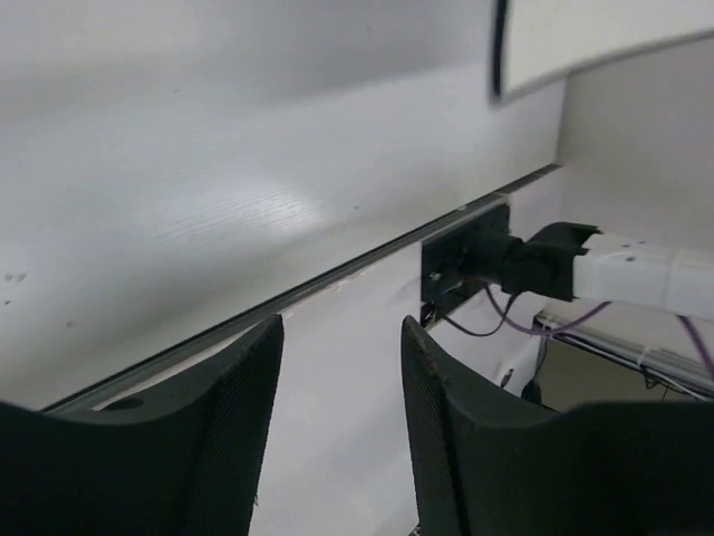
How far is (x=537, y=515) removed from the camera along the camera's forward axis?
0.045 m

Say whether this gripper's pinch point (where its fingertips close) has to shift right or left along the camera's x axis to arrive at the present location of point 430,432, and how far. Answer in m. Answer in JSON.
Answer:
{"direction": "right", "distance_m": 0.021}

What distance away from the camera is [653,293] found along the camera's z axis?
0.402 metres

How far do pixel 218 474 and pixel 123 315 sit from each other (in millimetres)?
232

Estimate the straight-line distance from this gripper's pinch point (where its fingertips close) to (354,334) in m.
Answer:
0.300

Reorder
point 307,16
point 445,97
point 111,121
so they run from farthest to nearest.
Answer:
1. point 445,97
2. point 307,16
3. point 111,121

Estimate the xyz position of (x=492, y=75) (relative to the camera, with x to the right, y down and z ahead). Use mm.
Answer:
(157, -227, 503)

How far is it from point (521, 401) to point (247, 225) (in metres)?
0.279

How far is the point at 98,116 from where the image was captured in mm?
239

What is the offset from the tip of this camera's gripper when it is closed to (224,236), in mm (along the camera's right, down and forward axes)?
(-89, -43, 167)

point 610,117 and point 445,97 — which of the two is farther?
point 610,117

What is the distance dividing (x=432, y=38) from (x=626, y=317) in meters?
0.608

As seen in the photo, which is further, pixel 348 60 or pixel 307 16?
pixel 348 60

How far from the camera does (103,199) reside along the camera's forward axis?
0.253 metres

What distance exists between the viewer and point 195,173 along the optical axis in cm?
28.8

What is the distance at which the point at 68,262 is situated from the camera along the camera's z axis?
0.249 metres

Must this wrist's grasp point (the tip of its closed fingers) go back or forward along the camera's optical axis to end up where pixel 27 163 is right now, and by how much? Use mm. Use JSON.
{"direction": "forward", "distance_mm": 73}

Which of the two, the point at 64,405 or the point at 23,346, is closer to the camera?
the point at 23,346

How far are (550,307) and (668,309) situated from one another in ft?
1.475

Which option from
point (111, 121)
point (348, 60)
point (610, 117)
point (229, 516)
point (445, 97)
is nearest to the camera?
point (229, 516)

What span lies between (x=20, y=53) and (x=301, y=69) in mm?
171

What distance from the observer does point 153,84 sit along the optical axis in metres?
0.254

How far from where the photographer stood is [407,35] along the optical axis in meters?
0.389

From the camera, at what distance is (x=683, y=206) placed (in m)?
0.630

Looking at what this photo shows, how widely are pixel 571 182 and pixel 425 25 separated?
44.3 cm

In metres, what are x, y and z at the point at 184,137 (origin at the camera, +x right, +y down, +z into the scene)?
(-0.109, -0.085, 0.276)

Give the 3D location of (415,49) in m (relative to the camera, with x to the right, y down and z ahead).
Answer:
(0.054, -0.205, 0.401)
